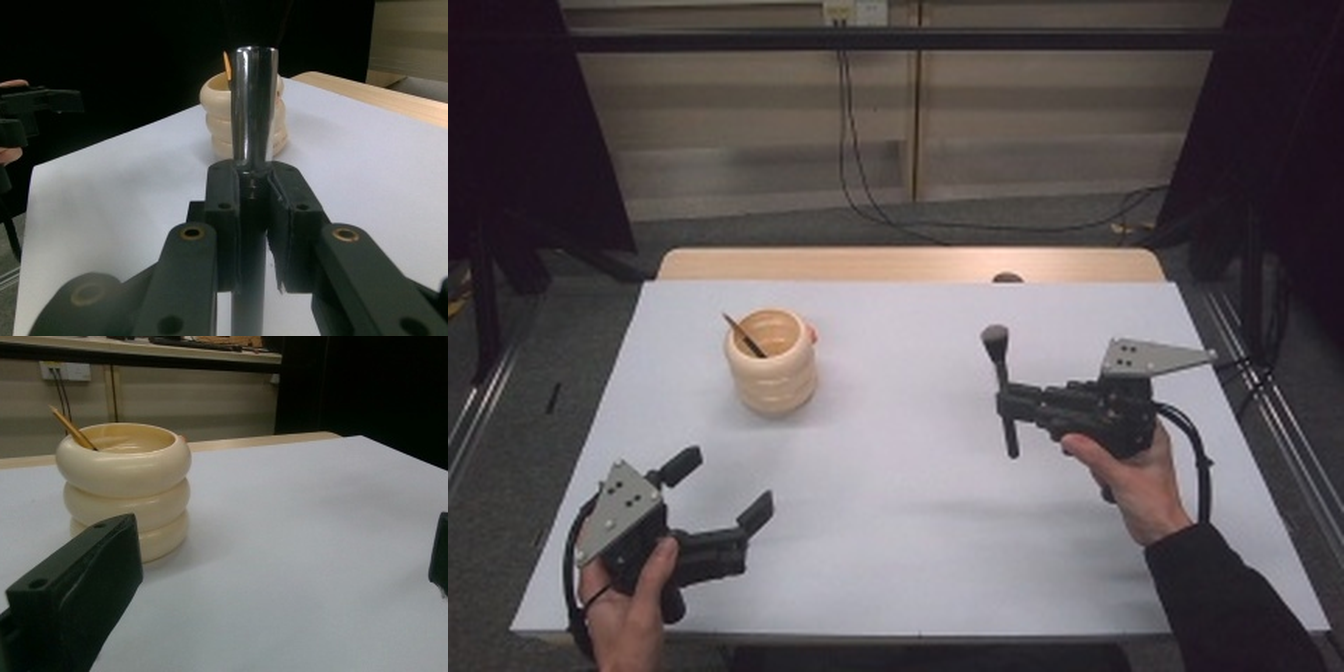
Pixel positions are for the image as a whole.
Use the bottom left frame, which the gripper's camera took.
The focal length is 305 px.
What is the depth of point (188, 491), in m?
0.274
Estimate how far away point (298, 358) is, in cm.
143.9
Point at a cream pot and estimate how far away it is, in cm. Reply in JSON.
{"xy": [125, 486], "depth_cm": 21.9}
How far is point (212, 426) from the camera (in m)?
1.780
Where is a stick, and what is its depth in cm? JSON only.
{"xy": [70, 428], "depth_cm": 22.7}
